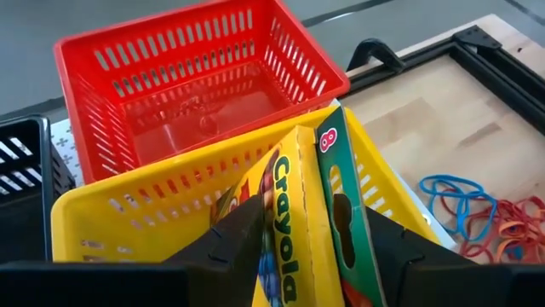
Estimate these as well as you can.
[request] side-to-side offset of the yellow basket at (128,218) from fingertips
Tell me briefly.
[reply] Close to 3.6 inches left.
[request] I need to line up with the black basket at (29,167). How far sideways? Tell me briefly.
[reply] Approximately 6.6 inches left.
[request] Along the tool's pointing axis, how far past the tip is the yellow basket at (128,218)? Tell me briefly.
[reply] About 1.4 inches, forward only.
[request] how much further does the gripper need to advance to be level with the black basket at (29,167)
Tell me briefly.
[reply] Estimated 2.6 inches.
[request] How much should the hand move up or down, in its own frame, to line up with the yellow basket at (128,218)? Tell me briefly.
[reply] Offset is 1.2 inches down.
